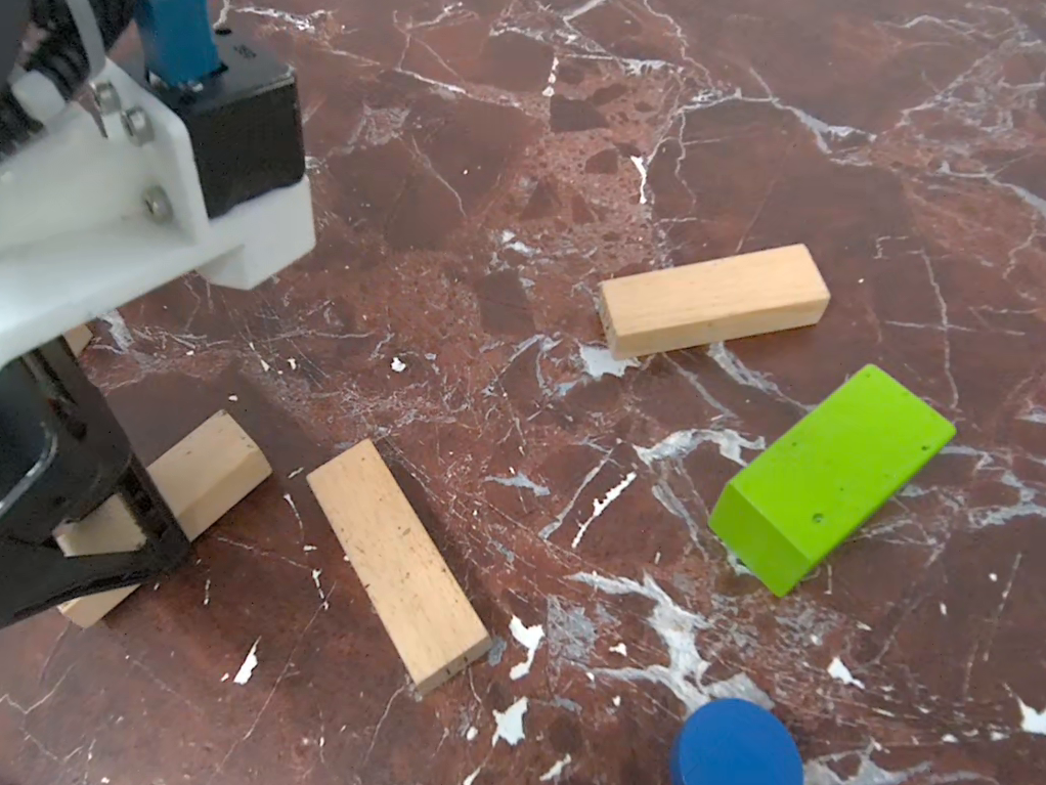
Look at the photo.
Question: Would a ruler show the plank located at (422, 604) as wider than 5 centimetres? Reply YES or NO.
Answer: NO.

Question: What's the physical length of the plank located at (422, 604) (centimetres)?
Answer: Roughly 7.7 centimetres.

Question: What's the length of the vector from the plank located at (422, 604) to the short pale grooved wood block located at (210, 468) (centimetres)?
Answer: Roughly 8.6 centimetres.

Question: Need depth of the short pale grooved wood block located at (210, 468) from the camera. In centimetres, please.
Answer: Roughly 23.4 centimetres.

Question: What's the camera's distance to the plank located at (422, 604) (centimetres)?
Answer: Roughly 20.7 centimetres.

